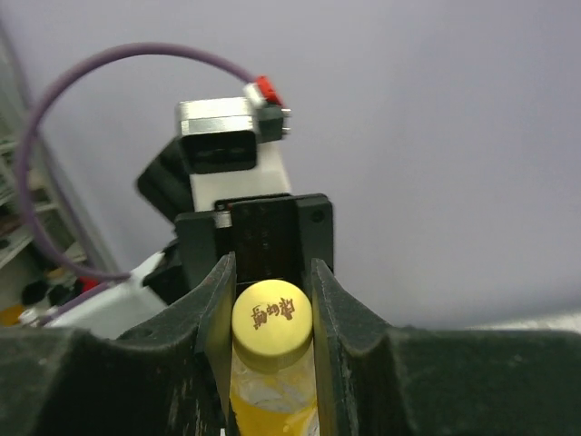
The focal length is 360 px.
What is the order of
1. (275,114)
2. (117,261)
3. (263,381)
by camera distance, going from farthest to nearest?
1. (117,261)
2. (275,114)
3. (263,381)

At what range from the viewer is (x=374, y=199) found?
63.5 centimetres

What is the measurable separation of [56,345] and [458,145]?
647 mm

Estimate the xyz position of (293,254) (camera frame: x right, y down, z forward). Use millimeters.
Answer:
(0, 20, 208)

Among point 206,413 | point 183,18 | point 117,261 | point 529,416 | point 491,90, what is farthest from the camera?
point 117,261

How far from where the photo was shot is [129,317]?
36.1 centimetres

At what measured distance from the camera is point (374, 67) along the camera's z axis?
0.530 meters

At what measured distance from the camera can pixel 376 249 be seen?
0.687 meters

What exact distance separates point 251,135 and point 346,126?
0.417 m

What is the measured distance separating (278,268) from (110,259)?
575 millimetres

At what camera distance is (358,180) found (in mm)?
618

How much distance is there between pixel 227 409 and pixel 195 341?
0.103 feet

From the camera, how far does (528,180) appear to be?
62.5 centimetres

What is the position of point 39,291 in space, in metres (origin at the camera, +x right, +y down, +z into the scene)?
(-1.803, 0.500, 2.498)

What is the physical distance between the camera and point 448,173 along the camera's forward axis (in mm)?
614

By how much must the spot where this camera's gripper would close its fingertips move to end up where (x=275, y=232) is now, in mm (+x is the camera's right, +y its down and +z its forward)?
(-5, -12, 59)

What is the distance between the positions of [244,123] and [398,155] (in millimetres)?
467

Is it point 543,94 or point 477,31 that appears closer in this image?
point 477,31

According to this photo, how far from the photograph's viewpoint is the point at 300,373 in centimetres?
11.9

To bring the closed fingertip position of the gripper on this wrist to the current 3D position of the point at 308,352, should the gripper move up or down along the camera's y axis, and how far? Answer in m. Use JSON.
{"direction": "down", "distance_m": 0.024}

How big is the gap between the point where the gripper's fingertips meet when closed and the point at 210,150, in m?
0.076

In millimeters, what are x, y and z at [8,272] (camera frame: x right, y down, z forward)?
(-1939, 350, 2393)

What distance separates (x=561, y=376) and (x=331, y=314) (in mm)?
58

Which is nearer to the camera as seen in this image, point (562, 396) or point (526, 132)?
point (562, 396)

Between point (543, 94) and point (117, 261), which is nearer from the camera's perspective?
point (543, 94)

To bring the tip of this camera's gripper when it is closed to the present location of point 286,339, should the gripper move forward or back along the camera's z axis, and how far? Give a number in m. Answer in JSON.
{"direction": "back", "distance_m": 0.038}

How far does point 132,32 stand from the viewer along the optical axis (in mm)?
502
